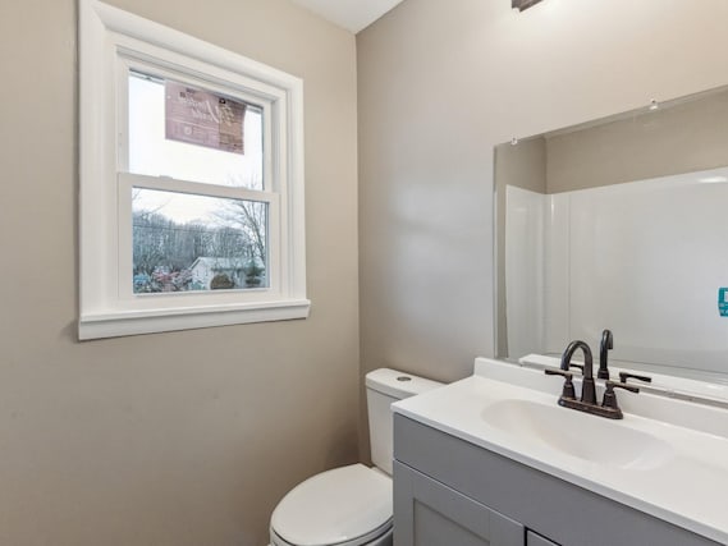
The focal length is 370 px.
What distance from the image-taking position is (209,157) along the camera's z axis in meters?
1.45

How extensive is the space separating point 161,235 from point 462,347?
3.97 feet

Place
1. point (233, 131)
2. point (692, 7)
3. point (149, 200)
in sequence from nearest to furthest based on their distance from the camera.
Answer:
point (692, 7), point (149, 200), point (233, 131)

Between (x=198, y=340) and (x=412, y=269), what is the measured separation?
36.0 inches

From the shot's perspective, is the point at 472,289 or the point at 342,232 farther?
the point at 342,232

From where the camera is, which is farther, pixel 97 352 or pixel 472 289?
pixel 472 289

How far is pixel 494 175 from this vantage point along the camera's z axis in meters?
1.37

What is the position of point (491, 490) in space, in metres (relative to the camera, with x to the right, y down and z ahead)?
(0.30, 0.51, 0.88)

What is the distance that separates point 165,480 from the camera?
1.28 metres

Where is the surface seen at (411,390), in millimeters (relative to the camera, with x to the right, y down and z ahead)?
(181, 458, 1451)

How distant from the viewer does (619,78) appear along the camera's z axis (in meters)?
1.09

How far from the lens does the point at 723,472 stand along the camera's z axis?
0.79 m

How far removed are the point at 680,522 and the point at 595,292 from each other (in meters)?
0.67

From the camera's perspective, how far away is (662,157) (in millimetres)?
1058

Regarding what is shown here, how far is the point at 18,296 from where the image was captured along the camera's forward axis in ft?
3.34

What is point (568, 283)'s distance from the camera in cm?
123

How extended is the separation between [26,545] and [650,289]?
1.94 meters

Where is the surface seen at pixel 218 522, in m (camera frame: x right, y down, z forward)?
(-0.57, 0.97, 1.41)

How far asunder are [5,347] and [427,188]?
59.3 inches

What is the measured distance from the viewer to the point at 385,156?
1730mm

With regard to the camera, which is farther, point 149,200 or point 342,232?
point 342,232

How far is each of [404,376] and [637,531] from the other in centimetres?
97

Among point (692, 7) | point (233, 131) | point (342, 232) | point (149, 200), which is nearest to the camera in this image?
point (692, 7)
